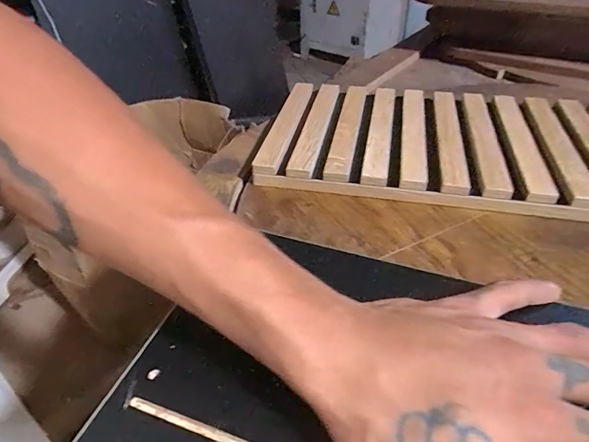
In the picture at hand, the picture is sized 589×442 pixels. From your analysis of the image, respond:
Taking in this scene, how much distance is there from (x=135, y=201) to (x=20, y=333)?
1.16 m

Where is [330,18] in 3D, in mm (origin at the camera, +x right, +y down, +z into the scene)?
(169, -956, 1957)

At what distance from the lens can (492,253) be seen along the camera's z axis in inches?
11.33

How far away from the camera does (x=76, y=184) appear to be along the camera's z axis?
173 millimetres

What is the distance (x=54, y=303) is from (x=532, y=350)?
3.990 ft

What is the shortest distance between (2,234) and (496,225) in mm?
1395

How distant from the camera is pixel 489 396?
15.2cm

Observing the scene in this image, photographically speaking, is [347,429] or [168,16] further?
[168,16]

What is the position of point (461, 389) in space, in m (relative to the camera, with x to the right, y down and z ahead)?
(0.062, 0.062, 0.153)

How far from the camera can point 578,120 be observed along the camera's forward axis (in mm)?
376

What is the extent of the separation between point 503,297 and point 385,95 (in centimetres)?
28.7

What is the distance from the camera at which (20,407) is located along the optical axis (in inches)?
32.32

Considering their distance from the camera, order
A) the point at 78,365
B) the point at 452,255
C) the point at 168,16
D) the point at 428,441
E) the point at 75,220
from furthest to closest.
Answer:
the point at 168,16, the point at 78,365, the point at 452,255, the point at 75,220, the point at 428,441

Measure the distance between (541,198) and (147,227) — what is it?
280mm

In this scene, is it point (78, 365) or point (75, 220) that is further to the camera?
point (78, 365)

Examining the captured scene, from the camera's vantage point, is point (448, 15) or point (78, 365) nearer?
point (448, 15)

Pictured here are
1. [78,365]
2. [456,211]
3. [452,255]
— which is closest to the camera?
[452,255]

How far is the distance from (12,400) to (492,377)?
98.0 centimetres

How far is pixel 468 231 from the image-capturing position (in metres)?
0.31

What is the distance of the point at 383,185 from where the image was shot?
0.33 metres

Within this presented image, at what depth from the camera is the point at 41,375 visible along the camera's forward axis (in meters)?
1.03

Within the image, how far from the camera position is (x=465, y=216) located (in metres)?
0.32

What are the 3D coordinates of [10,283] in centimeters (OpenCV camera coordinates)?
(-79.1, 17.5, 115.3)
